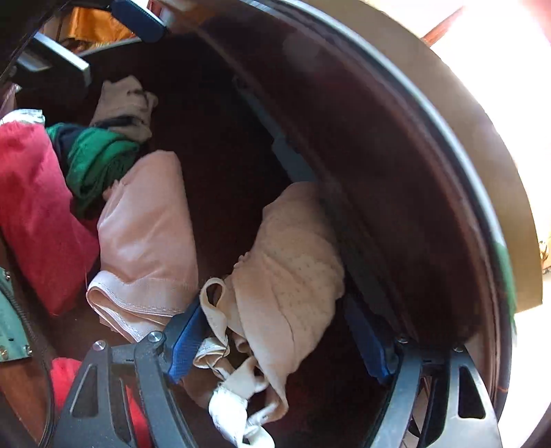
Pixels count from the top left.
I want to know how far the point at [401, 401] is from the camera.
A. 2.4 centimeters
B. 3.9 centimeters
C. 1.5 centimeters
Answer: B
